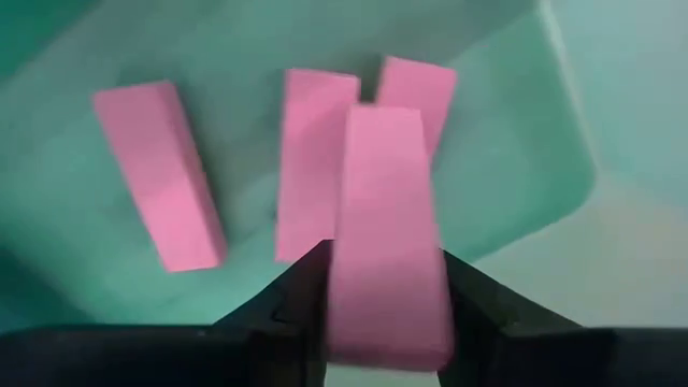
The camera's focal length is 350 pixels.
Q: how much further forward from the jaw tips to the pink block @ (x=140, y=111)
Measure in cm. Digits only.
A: 2.0
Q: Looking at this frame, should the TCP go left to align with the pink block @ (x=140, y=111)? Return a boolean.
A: true
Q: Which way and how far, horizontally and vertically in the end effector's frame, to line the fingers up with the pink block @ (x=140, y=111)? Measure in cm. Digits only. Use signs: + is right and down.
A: (-7.8, -4.3)
